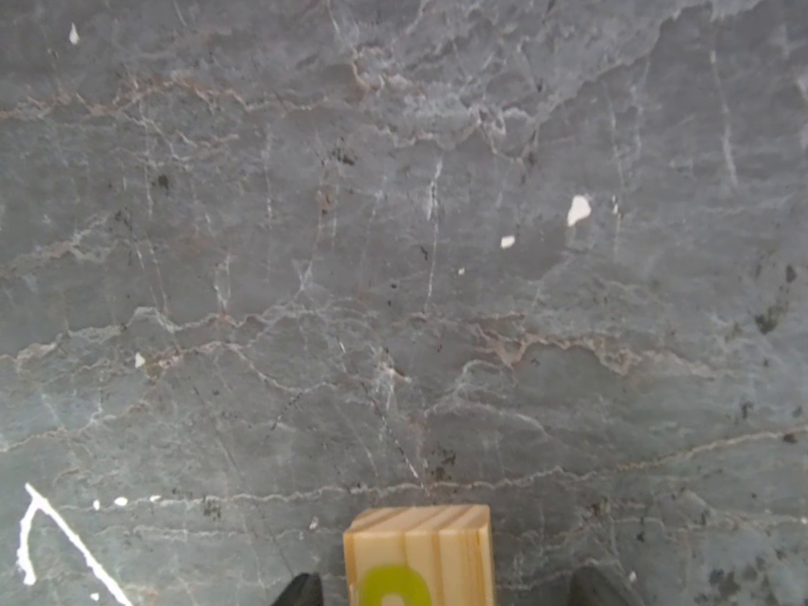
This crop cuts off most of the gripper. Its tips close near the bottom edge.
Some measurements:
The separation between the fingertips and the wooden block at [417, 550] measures 17mm.
